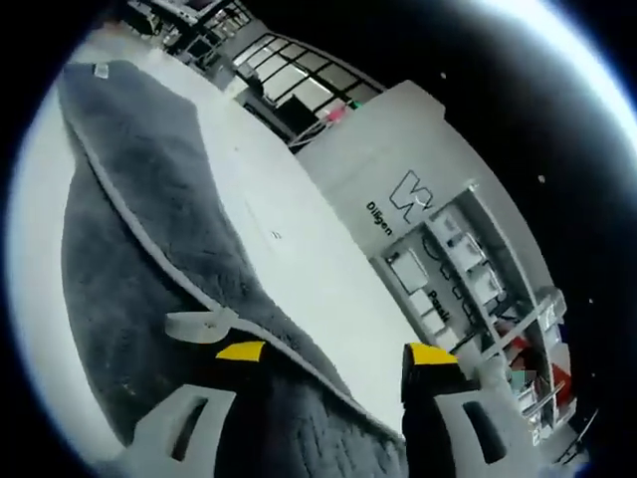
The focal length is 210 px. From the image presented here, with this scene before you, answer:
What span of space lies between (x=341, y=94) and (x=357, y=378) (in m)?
4.196

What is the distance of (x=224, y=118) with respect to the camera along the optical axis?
1.267 feet

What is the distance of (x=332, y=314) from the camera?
0.265 m

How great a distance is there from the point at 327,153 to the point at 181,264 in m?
2.727

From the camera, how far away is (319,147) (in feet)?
8.366

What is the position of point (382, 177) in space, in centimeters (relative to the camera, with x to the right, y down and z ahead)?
(64.6, -87.7, 245.5)

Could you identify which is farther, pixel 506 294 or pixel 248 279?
pixel 506 294

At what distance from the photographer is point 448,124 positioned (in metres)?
2.166

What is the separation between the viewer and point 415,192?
7.699 feet

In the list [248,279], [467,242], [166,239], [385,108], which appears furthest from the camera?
[385,108]

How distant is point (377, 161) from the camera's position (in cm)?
243.6

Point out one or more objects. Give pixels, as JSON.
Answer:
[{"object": "towel", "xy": [129, 259]}]

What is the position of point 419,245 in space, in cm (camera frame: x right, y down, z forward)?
(104.4, -3.6, 232.3)

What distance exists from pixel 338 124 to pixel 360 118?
1.014ft

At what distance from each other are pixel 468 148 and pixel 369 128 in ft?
4.457

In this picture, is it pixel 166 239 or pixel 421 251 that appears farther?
pixel 421 251

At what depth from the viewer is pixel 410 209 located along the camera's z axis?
7.754 ft

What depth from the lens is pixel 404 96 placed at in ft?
7.181
